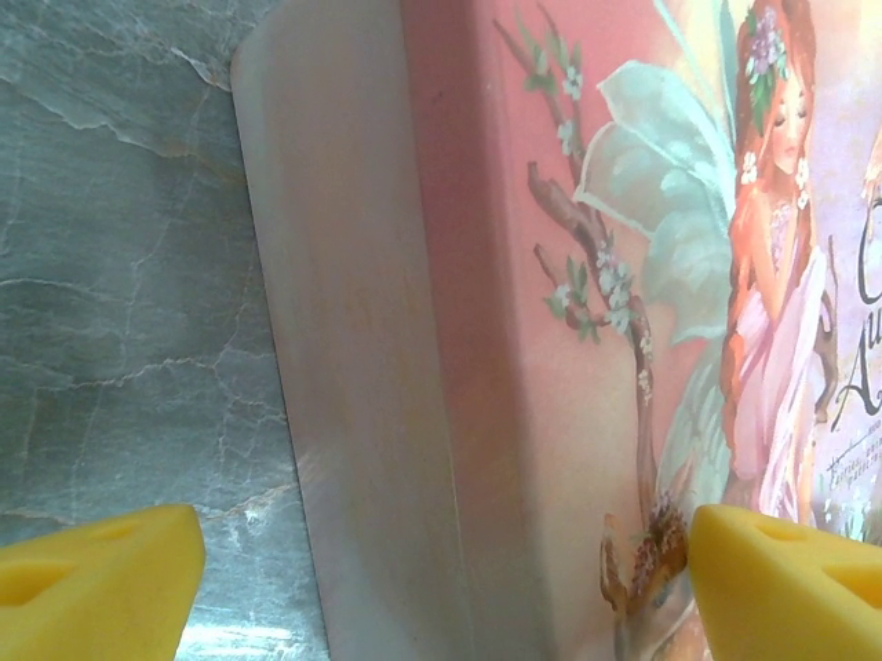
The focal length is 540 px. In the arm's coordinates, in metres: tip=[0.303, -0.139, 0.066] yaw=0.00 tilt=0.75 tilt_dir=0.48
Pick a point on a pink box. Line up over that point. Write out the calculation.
Pink box: pixel (573, 295)
Going straight down, the gripper lands at: (441, 532)
Offset right in the picture ≈ 0.000 m
Offset up in the picture ≈ 0.042 m
Picture right, in the arm's axes = (cos(yaw), sin(yaw)) = (cos(0.00), sin(0.00)) = (1.000, 0.000)
Picture up, in the arm's axes = (-sin(yaw), cos(yaw)) = (0.000, 1.000)
Move = offset right × picture right + offset up × picture up = 0.000 × (1.000, 0.000) + 0.042 × (0.000, 1.000) = (0.000, 0.042) m
New position = tip + move = (0.303, -0.139) + (0.000, 0.042) = (0.303, -0.097) m
Distance to move = √(0.000² + 0.042²) = 0.042 m
Already lined up (within 0.02 m)? 0.042 ≥ 0.02, so no
